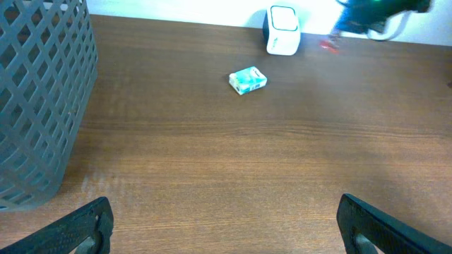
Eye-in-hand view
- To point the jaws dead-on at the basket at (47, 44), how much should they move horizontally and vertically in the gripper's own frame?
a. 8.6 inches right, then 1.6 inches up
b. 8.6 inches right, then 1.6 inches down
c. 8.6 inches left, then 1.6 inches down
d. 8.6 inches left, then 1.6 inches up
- d
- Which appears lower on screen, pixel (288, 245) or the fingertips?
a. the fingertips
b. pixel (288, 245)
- b
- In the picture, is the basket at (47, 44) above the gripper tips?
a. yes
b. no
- a
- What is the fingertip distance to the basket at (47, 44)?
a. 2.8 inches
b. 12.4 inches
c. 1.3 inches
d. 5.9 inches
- b
